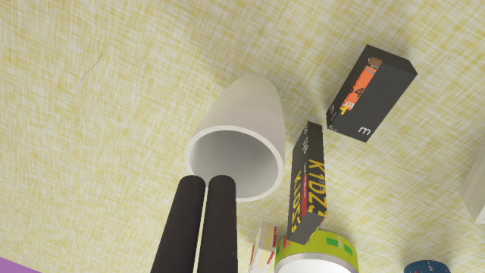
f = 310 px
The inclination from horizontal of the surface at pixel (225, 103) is 86°.
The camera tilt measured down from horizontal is 52°.
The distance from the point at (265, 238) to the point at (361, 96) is 7 inches.
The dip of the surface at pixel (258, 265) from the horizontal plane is 0°.
